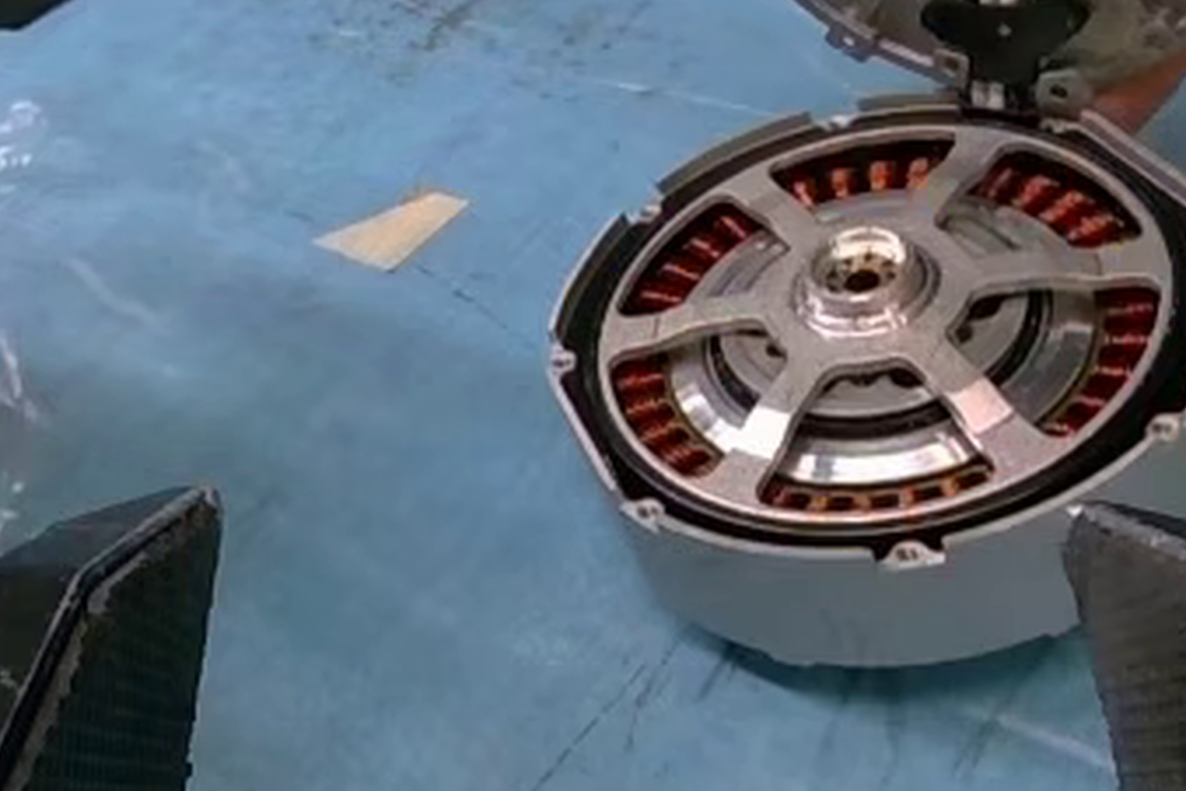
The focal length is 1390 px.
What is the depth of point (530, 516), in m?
0.224
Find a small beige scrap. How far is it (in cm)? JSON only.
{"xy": [379, 243], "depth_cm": 29.9}
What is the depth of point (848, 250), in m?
0.198
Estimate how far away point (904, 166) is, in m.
0.210
